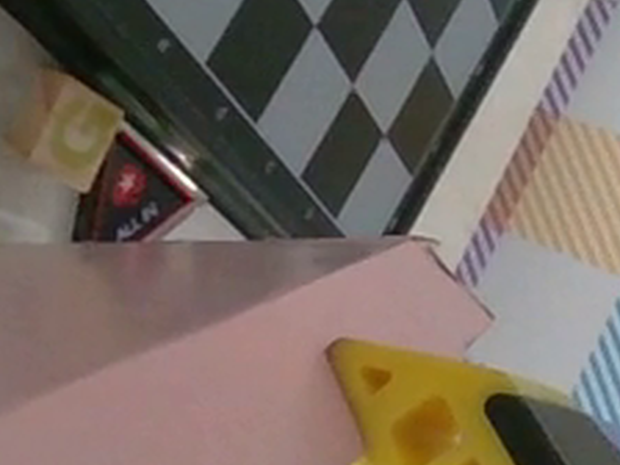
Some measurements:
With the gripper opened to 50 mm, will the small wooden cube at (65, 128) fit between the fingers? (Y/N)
Y.
